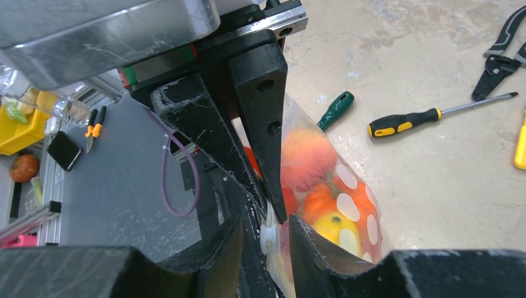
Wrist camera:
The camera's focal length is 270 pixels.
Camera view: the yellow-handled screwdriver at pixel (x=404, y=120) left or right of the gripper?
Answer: Right
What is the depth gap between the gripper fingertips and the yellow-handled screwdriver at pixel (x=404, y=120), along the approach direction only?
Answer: ~0.240m
